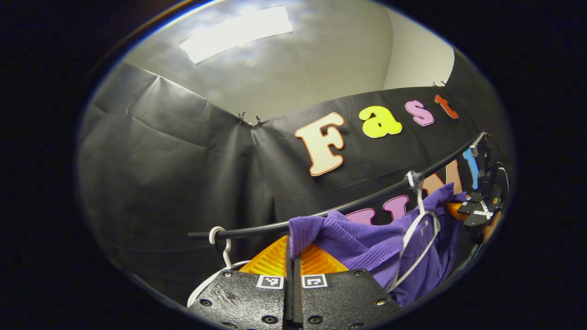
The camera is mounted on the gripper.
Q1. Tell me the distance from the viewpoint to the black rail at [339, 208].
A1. The black rail at [339, 208] sits about 183 mm away.

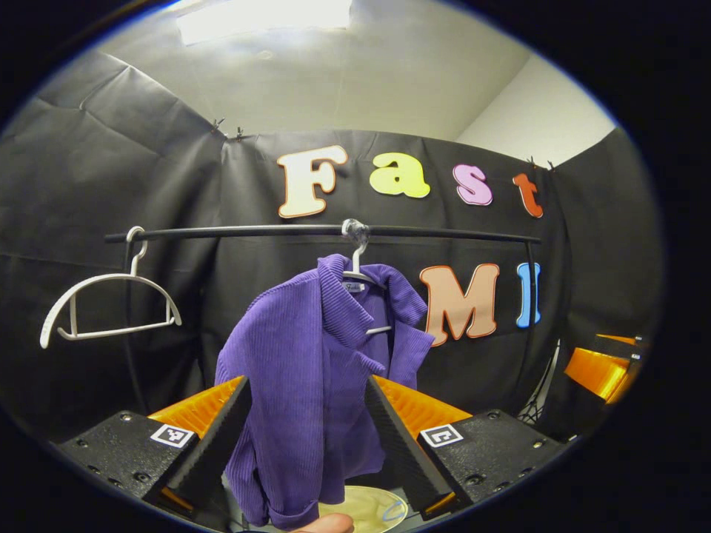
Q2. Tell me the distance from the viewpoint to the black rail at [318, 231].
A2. The black rail at [318, 231] sits about 333 mm away.

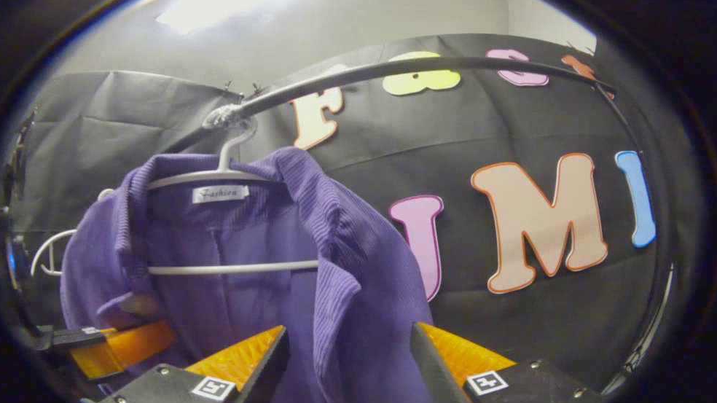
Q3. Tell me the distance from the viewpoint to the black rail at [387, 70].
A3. The black rail at [387, 70] sits about 186 mm away.

